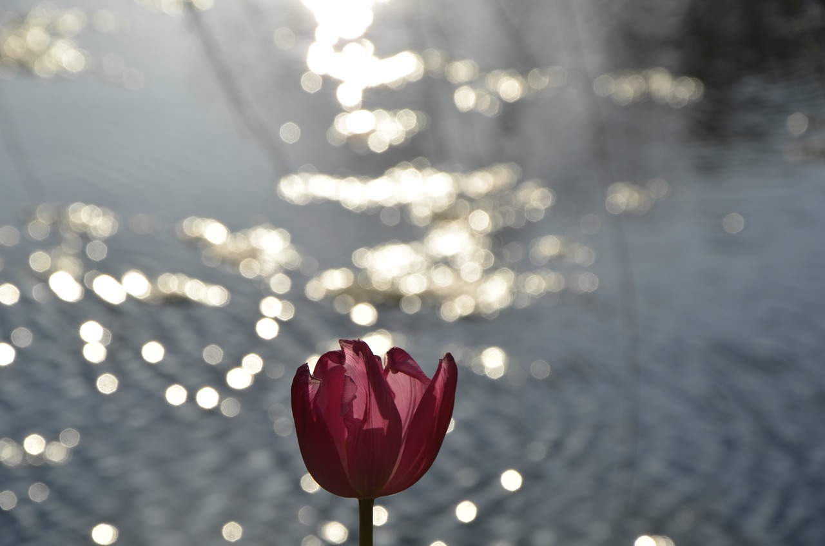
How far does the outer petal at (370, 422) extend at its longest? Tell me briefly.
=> Approximately 5.8cm.
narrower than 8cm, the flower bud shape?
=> yes
